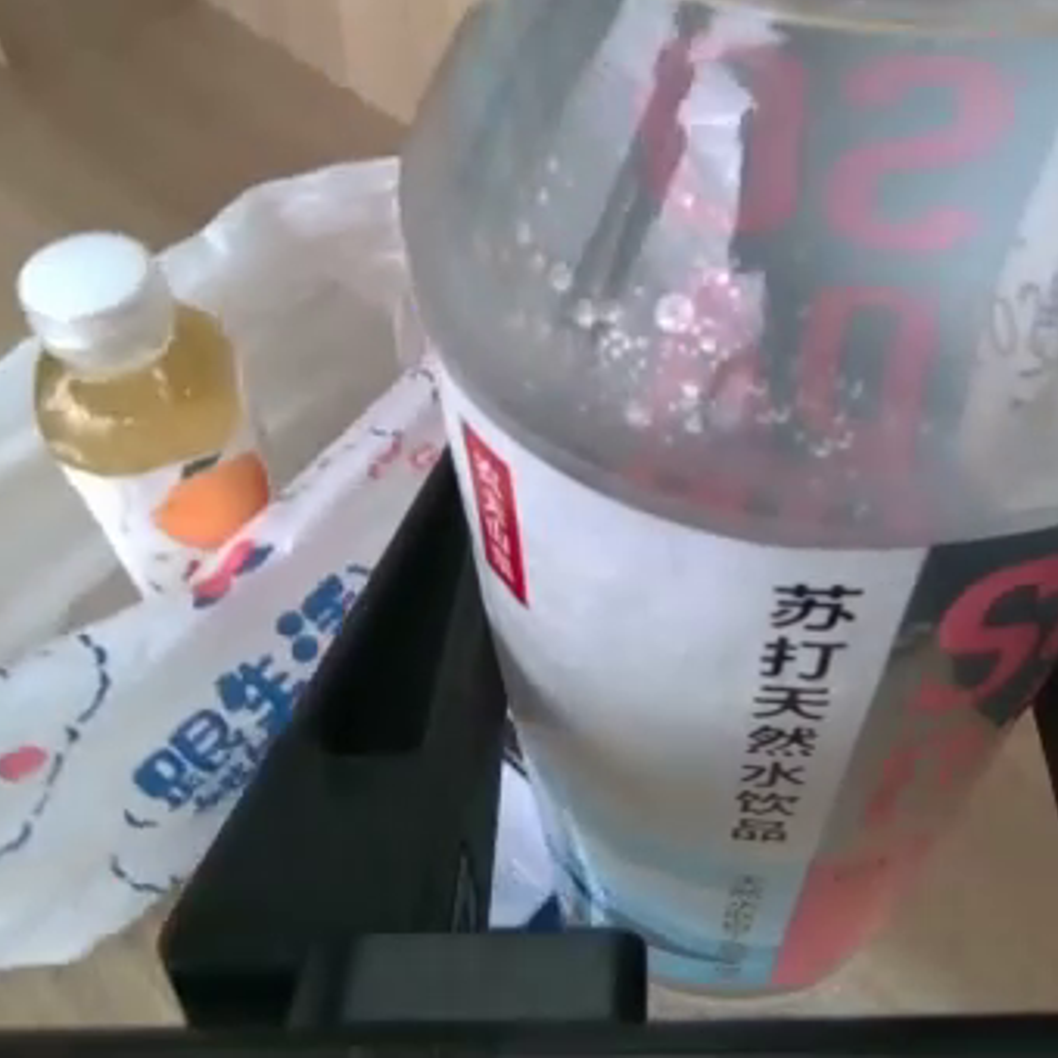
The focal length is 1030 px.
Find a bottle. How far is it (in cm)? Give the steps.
Position in the image: (144, 418)
Endpoints: (53, 456), (230, 345)
Size in pixels = √((230 − 53)² + (456 − 345)²) = 209 px
Physical size ≈ 6.5 cm
Depth = focal length × physical size ÷ size in pixels = 1030 × 6.5 ÷ 209 = 32.0 cm
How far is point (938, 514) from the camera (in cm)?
6.3
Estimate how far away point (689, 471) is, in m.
0.06
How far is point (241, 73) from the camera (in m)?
0.70
